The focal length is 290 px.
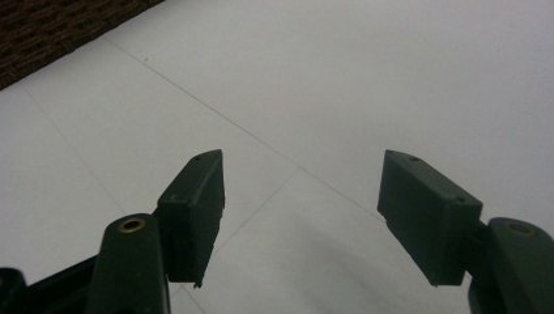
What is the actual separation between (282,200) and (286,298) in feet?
0.170

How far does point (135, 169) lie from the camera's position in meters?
0.193

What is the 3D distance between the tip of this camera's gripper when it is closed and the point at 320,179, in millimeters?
60

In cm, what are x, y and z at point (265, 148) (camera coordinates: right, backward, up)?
(-0.7, -18.8, 0.5)

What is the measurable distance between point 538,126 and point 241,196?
0.185 meters

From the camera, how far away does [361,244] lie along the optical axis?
14.4cm

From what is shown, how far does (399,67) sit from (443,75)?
0.031 m

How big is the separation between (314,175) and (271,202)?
1.20 inches

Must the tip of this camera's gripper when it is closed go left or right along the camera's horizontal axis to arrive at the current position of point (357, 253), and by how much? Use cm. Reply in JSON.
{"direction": "right", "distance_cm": 3.2}

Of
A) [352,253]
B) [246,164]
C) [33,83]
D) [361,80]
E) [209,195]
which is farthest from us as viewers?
[33,83]

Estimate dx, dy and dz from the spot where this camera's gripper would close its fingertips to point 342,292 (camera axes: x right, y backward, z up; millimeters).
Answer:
(22, -19, -57)

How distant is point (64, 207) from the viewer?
7.16 inches

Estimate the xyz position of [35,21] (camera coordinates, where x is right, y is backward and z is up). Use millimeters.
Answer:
(-227, -267, 127)

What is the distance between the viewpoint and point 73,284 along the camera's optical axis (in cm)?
6.1

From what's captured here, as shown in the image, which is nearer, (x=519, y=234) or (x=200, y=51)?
(x=519, y=234)

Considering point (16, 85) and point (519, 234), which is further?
point (16, 85)

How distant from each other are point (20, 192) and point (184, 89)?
135 millimetres

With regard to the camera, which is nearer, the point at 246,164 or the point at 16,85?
the point at 246,164

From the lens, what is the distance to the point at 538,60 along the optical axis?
0.203 m

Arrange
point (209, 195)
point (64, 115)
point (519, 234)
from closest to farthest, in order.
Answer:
point (519, 234), point (209, 195), point (64, 115)

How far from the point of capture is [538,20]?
22.9 cm

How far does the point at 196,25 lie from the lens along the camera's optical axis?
297 millimetres

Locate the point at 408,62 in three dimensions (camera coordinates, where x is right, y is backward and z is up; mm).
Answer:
(103, -220, 73)

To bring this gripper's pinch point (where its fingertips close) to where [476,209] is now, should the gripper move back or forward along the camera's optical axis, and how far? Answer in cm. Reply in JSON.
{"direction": "back", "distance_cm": 4.5}

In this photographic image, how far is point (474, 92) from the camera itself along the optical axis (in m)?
0.194

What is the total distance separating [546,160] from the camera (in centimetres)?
15.8

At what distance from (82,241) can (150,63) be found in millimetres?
170
